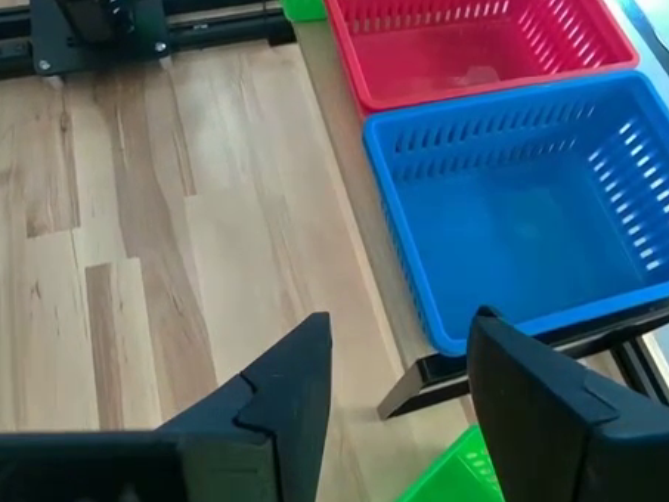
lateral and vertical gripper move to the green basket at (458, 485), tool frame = right: 62 mm / down: 234 mm
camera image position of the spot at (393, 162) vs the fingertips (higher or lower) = higher
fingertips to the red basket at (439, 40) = 330 mm
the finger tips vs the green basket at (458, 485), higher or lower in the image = higher
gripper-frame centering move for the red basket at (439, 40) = right: 51 mm / up: 77 mm
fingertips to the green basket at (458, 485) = 299 mm
